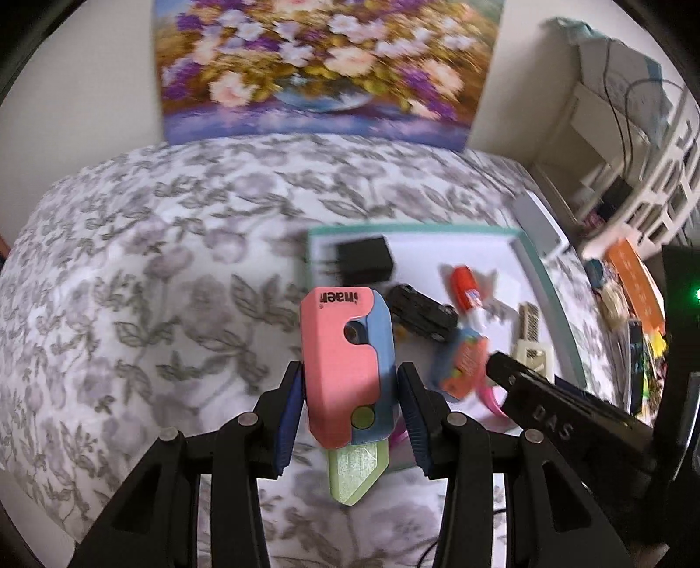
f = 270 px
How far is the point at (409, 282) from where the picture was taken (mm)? 278
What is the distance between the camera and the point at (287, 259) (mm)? 278
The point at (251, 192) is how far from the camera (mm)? 315
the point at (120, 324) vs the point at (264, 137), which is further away point at (264, 137)
